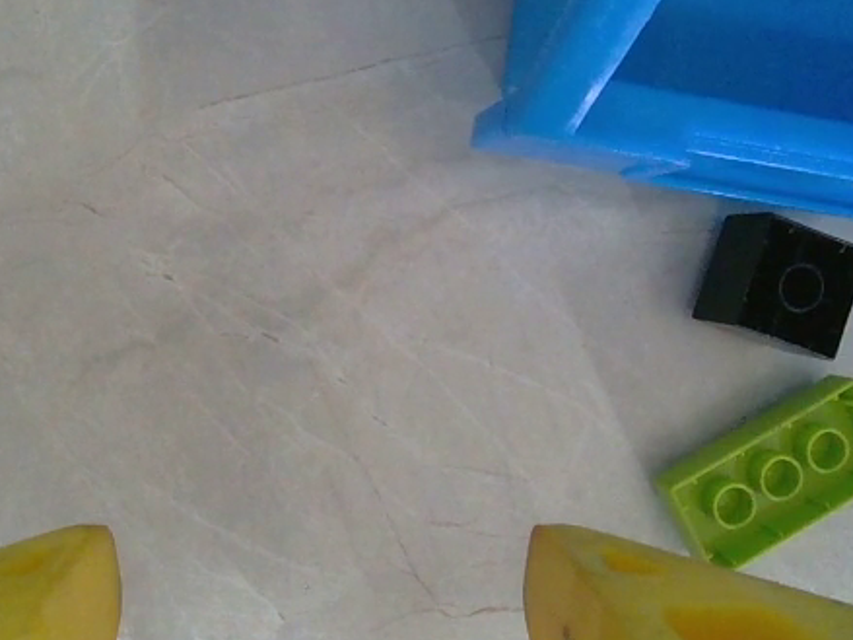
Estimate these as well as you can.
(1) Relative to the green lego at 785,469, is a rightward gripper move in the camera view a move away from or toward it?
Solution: Toward.
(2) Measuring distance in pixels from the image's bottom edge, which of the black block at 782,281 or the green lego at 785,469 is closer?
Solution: The green lego.
